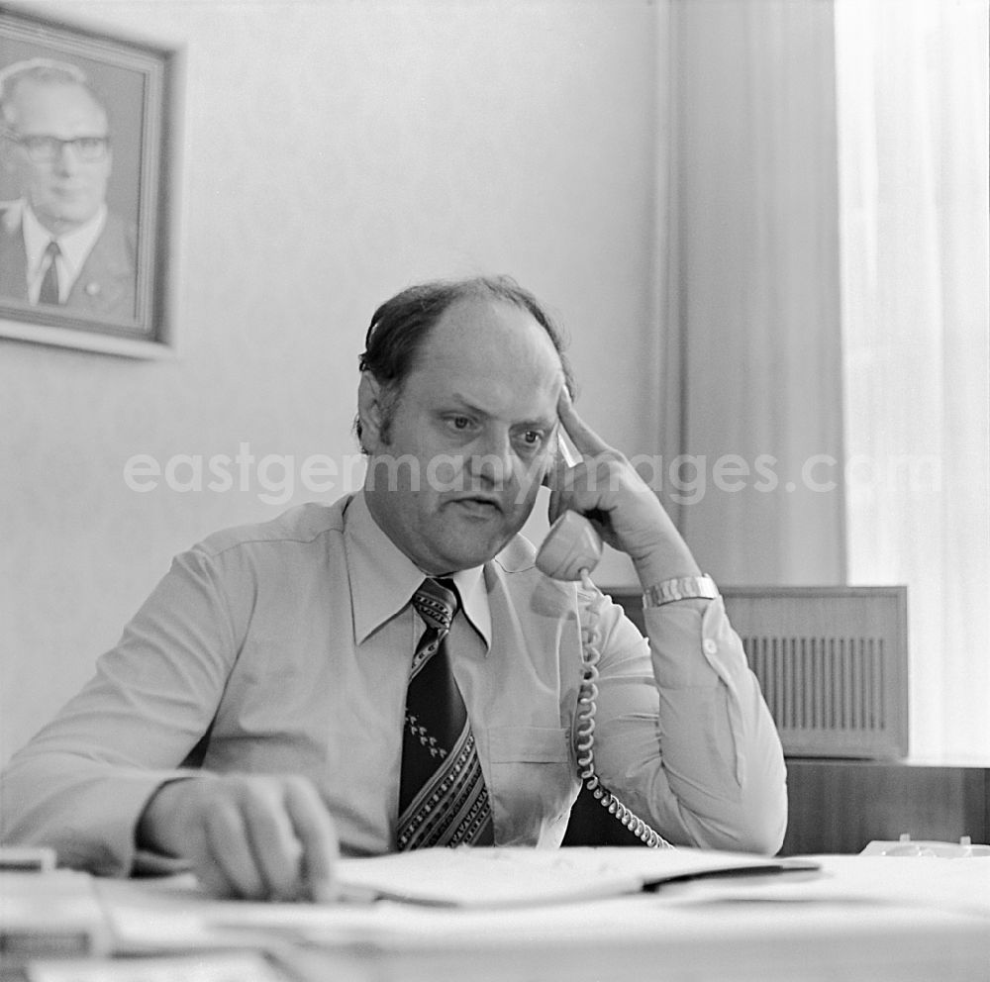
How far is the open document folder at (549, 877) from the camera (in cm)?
86.6
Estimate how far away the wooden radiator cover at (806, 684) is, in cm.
220.5
